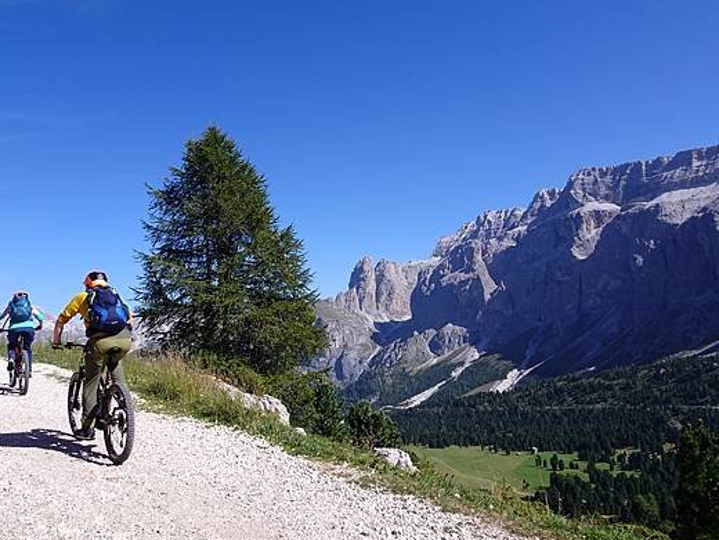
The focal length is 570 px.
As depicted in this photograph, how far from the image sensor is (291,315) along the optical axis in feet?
77.5

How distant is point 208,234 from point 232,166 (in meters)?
3.42

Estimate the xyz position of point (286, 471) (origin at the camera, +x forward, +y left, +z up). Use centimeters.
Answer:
(910, 117, -322)

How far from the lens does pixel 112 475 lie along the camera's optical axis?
8035mm

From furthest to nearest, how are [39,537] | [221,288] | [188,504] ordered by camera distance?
[221,288]
[188,504]
[39,537]

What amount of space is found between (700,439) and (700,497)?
212 inches

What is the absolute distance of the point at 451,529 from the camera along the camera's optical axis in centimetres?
700

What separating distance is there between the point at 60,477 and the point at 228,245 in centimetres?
1692

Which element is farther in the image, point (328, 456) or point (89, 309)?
point (328, 456)

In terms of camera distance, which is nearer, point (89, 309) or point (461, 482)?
point (89, 309)

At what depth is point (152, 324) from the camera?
2379cm

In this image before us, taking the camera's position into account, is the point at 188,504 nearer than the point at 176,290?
Yes

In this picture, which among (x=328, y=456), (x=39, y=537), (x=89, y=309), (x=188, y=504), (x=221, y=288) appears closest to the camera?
(x=39, y=537)

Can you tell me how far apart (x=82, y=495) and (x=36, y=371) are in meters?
13.2

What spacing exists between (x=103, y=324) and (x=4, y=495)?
2547 mm

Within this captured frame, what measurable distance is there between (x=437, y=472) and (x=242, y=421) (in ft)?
13.8

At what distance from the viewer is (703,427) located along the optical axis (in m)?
58.1

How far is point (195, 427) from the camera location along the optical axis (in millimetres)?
11672

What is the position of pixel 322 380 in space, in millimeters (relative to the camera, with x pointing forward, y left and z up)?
(24514, 1599, -4749)

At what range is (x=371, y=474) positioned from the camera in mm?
9210

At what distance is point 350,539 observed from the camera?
654 centimetres

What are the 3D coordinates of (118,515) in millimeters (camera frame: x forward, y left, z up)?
(6644, 2856, -2902)

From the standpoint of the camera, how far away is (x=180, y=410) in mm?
13199
